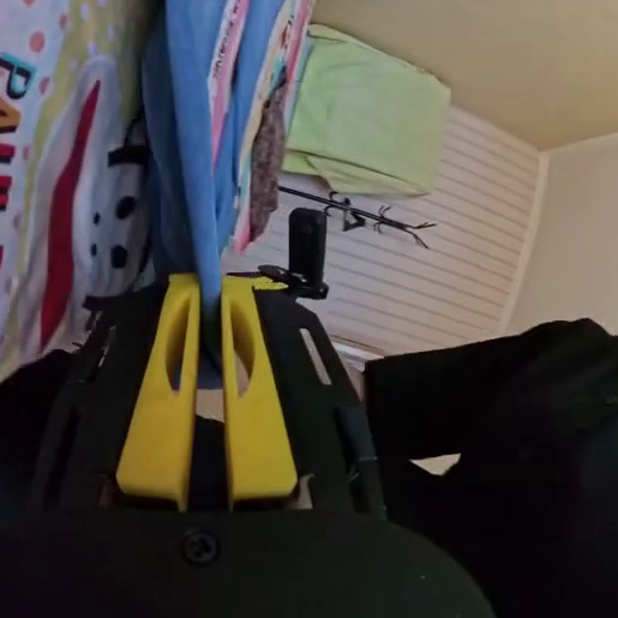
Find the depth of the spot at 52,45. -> Maybe 9.8 centimetres.
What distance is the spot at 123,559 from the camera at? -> About 4.1 centimetres from the camera.
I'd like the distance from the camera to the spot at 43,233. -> Its depth is about 14.8 centimetres.
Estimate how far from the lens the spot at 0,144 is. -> 9.5 centimetres, roughly.
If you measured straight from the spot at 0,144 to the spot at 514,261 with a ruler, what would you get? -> Estimated: 386.3 centimetres.
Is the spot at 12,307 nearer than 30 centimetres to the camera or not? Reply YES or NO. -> YES
